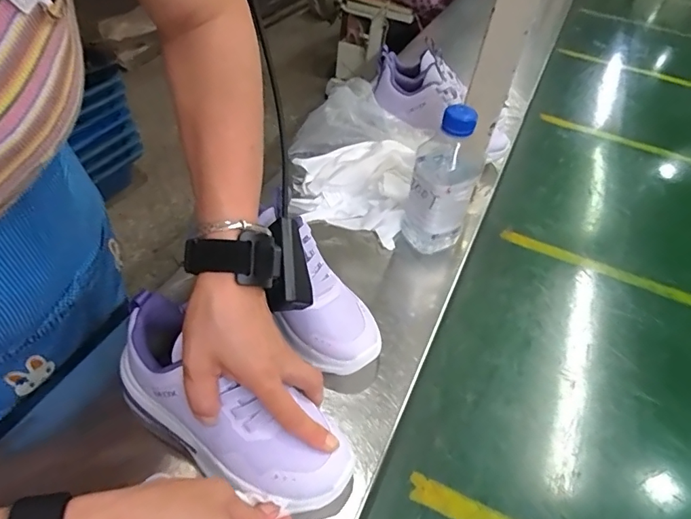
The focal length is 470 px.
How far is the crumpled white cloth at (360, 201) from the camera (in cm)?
58.2
